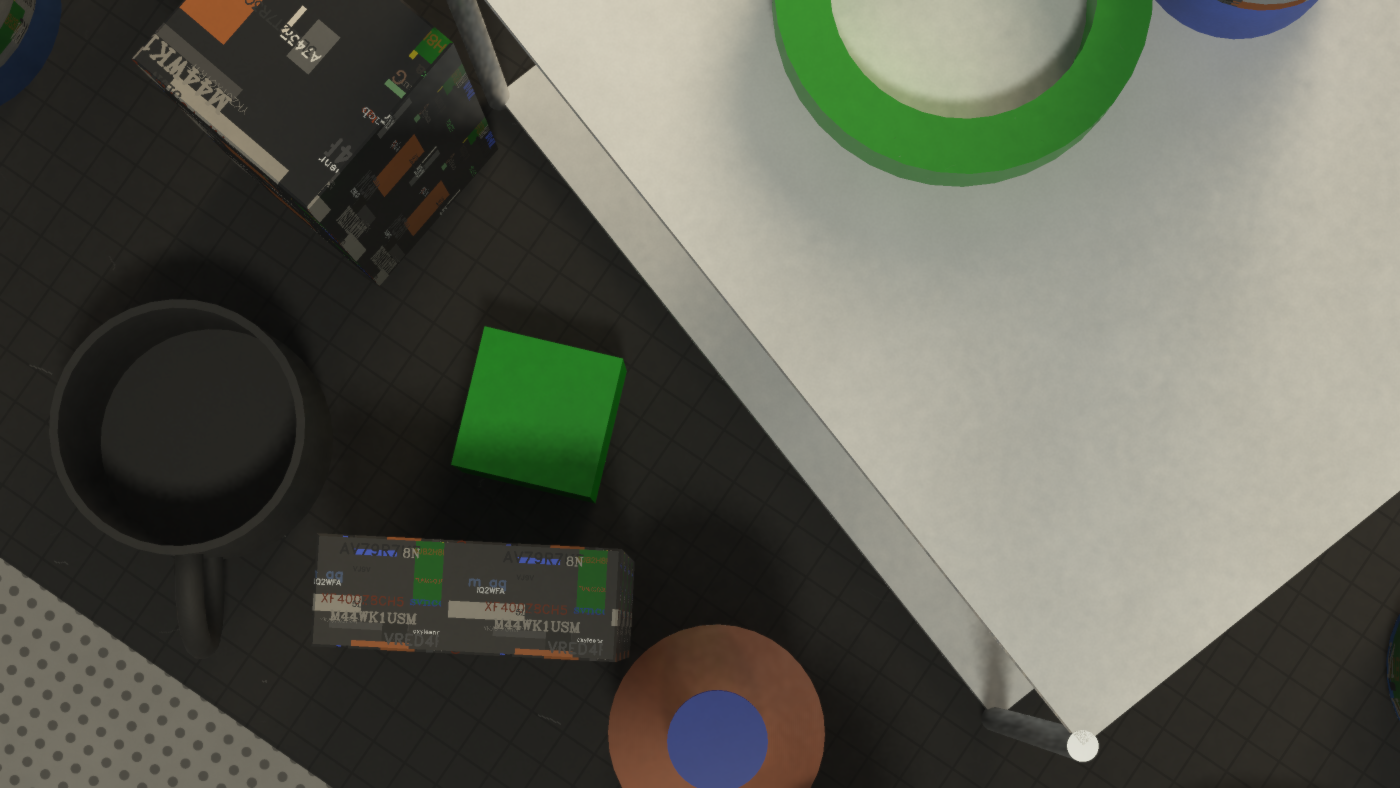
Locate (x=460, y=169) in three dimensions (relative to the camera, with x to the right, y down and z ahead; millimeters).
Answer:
(-88, -82, 1071)

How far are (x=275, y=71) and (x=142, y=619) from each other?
27.4 cm

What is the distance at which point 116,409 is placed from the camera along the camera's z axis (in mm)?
1096

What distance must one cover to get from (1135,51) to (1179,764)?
35.8cm

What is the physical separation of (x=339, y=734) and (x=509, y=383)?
152mm

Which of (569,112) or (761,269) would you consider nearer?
(761,269)

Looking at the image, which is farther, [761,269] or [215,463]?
[215,463]

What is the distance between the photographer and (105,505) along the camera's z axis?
1.059m

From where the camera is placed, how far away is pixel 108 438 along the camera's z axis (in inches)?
43.12

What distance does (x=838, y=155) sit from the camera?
0.847m

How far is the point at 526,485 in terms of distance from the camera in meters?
1.078

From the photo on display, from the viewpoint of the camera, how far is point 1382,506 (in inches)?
43.18

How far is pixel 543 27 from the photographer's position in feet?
2.790

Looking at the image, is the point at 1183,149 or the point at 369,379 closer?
the point at 1183,149

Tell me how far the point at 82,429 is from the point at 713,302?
0.777 ft

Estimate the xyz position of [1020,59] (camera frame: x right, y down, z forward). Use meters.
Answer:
(0.093, -0.097, 0.850)

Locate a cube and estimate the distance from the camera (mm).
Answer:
(539, 414), 1049 mm

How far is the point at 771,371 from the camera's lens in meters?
1.093
